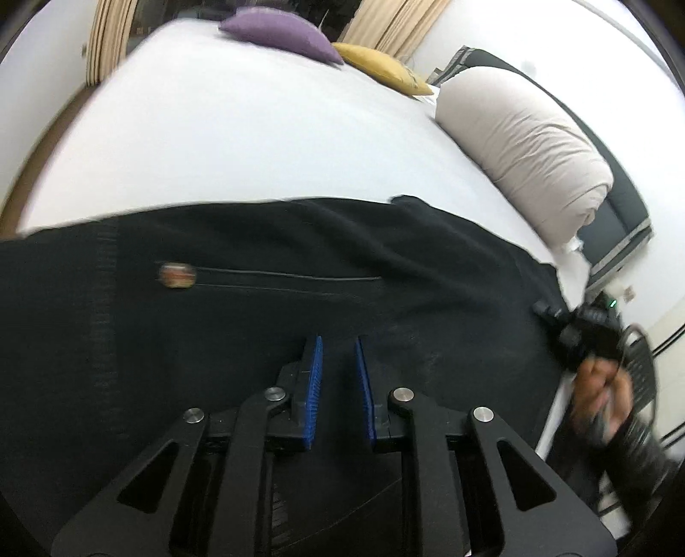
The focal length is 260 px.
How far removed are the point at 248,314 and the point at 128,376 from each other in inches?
2.42

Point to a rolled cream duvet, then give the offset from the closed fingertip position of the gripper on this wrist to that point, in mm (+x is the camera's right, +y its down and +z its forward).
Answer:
(531, 142), offset (532, -420, 378)

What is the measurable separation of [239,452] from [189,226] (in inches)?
4.18

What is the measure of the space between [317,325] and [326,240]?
0.050 meters

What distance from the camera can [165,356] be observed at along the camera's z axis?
8.9 centimetres

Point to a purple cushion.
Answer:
(278, 31)

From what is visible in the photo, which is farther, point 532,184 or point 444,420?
point 532,184

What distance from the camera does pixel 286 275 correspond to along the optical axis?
0.132 meters

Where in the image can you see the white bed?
(240, 128)

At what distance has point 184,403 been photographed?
0.275 feet

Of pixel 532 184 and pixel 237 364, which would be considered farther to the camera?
pixel 532 184

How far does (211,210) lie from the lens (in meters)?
0.123

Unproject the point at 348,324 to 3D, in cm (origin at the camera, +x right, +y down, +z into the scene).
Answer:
(0.6, 2.1, 13.5)

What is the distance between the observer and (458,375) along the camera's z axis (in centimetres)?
14.9

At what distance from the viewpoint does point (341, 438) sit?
102 mm

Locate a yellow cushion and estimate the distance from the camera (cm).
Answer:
(377,66), 88.9 cm

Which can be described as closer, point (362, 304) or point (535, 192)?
point (362, 304)

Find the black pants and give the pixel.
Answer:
(256, 325)

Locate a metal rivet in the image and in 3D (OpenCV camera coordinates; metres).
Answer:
(176, 275), at (-0.072, -0.003, 0.105)

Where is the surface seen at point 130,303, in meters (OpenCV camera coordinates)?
(-0.089, 0.009, 0.090)

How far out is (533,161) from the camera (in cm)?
52.1

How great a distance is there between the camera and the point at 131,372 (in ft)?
0.259

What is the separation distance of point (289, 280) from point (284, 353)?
37mm
